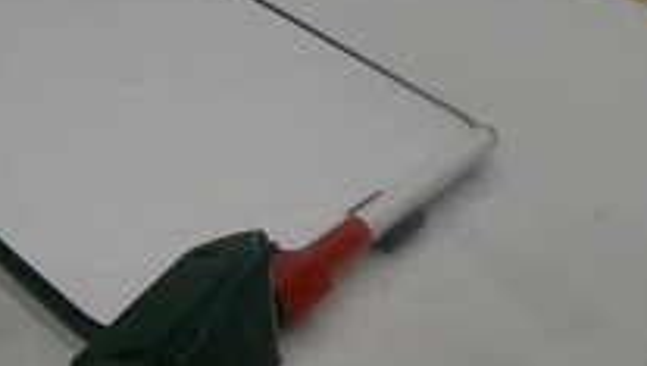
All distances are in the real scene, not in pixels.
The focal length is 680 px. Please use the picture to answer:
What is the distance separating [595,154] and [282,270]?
0.510 feet

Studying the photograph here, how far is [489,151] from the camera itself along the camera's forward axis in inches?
9.75

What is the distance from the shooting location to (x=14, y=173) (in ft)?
0.704

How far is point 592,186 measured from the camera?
24.7cm

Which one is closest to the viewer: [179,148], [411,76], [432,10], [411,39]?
[179,148]

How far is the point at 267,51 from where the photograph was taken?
0.956ft

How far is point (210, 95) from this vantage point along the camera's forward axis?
260mm

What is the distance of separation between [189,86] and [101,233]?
0.081 metres

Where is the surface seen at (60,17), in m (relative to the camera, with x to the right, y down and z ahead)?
(-0.097, -0.062, 0.290)

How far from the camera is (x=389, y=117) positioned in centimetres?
26.4

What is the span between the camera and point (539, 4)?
38.5 cm

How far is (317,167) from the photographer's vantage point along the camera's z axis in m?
0.233

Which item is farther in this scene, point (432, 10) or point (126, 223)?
point (432, 10)

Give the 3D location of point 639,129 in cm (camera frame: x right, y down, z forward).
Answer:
(14.0, -2.5, 28.6)

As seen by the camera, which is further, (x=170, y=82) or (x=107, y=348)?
(x=170, y=82)

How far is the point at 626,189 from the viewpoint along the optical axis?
24.8 centimetres

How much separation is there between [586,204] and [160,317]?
197 millimetres

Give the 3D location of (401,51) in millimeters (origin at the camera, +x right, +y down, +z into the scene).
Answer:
(36, -59, 314)

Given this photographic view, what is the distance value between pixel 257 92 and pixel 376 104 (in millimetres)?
45

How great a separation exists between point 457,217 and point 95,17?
0.167m

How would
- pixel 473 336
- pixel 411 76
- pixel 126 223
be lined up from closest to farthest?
pixel 473 336
pixel 126 223
pixel 411 76

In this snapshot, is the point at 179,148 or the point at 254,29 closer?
the point at 179,148

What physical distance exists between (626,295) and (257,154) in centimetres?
12.9
